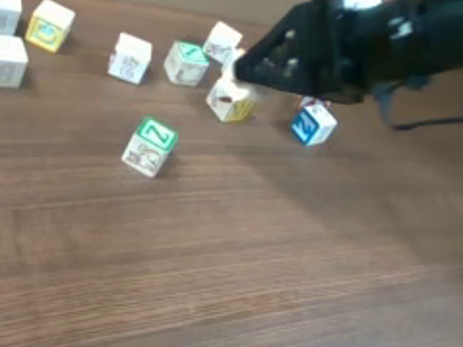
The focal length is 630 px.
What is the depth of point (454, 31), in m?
0.396
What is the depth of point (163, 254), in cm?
44.4
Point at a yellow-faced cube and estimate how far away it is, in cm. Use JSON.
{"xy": [53, 16], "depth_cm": 54.5}
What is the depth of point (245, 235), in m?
0.498
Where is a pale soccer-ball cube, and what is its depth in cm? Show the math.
Location: (152, 144)
Opposite edges: (136, 167), (165, 124)
Size in the image = √((165 − 136)² + (167 − 124)²) = 52 px
True size ≈ 4.1 cm
Depth = focal length × true size ÷ size in the image = 630 × 4.1 ÷ 52 = 49.7 cm
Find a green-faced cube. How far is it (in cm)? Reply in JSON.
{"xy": [186, 63], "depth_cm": 60.2}
